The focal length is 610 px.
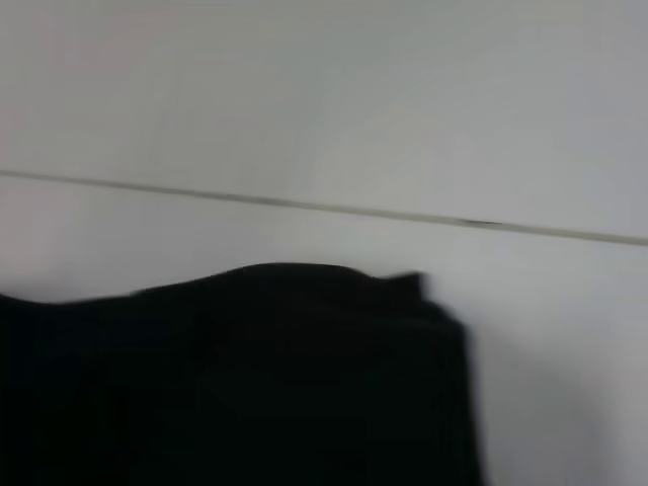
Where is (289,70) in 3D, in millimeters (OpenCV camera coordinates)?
(-26, -111, 390)

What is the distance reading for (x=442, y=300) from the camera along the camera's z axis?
0.941 ft

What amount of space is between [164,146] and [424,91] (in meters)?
0.158

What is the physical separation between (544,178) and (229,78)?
202mm

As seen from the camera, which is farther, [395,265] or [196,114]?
[196,114]

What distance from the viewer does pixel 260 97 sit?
1.243ft

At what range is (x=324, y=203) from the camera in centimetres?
32.7

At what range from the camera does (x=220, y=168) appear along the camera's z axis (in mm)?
350

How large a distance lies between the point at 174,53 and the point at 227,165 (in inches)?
4.46

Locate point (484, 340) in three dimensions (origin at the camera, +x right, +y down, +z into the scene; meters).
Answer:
(0.069, 0.043, 0.274)

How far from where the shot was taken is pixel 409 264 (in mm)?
300

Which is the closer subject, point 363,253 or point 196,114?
point 363,253

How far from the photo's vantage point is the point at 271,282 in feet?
0.981

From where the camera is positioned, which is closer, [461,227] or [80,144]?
[461,227]

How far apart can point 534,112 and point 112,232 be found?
0.790 feet

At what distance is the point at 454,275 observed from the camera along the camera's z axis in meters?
0.294

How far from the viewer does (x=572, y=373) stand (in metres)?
0.261
